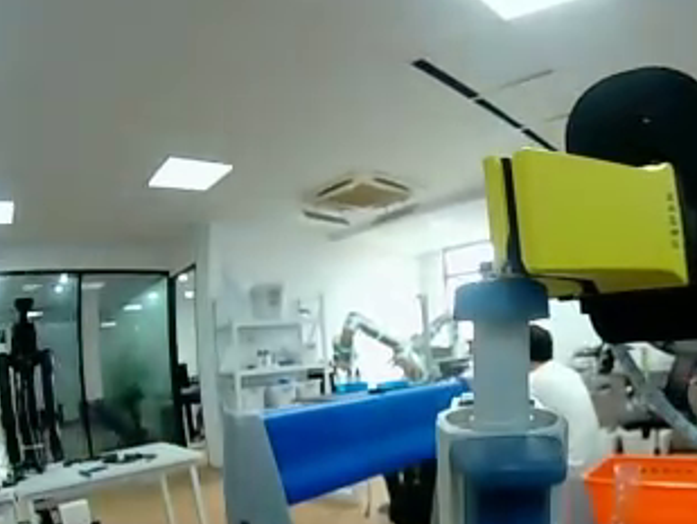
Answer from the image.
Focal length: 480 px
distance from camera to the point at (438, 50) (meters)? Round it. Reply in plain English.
Maybe 2.5 m.

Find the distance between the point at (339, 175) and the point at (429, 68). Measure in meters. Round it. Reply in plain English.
The distance is about 1.8 m.

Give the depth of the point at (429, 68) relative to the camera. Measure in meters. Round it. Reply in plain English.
Approximately 2.6 m.

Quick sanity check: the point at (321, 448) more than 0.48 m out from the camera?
No

